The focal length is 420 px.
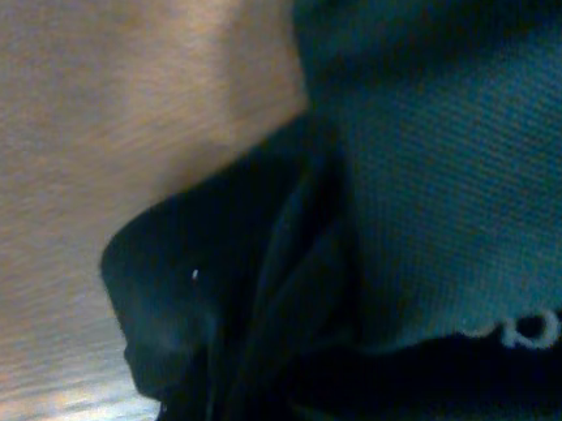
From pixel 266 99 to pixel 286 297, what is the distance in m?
0.043

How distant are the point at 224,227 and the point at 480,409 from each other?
0.071 meters

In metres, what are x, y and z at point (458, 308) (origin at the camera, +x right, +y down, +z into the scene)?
(0.038, 0.021, 0.096)

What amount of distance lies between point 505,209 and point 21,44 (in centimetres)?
11.2

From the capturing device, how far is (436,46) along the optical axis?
0.086m

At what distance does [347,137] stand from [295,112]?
1.2cm

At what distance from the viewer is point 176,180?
0.094 metres

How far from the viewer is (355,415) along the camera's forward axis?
10.1 cm

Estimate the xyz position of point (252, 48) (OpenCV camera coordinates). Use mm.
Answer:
(-6, -33, 87)

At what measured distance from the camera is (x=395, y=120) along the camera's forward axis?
87mm

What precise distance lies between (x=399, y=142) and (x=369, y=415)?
0.063 metres

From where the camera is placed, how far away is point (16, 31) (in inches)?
3.63

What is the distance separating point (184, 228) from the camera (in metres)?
0.096

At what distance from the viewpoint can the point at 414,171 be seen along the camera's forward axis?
8.9cm

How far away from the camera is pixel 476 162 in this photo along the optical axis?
8.8 centimetres

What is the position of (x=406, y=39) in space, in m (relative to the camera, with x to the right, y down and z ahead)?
(0.024, -0.034, 0.087)

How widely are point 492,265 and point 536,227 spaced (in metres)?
0.011

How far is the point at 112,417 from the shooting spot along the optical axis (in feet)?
0.355
